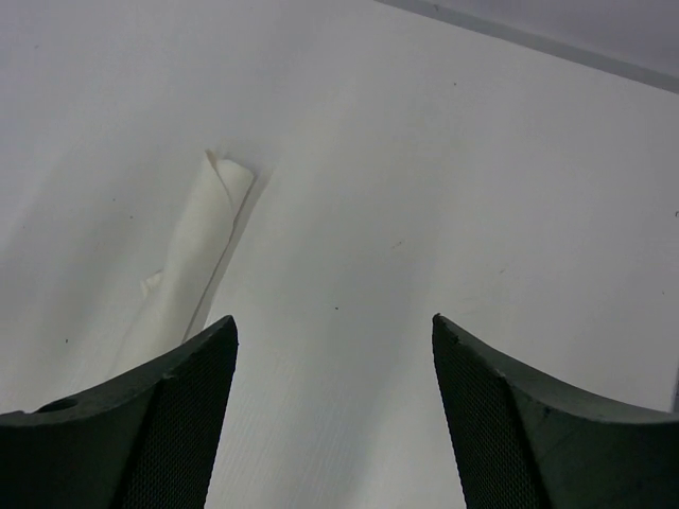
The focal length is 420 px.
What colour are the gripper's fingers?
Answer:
The gripper's fingers are black.
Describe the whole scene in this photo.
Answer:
Two dark gripper fingers reach in from the bottom corners over a pale, mostly bare surface with a few small specks on it. A whitish, rolled or folded item lies on the left, partly hidden by the left finger. A grey strip crosses the top right corner.
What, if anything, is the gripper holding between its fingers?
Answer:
The gripper isn't holding anything between its open fingers.
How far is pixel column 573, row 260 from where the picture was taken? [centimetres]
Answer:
Maybe 41.6 centimeters.
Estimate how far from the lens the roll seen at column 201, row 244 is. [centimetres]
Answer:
The depth is 41.8 centimeters.
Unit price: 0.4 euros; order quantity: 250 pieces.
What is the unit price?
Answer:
0.4 euros
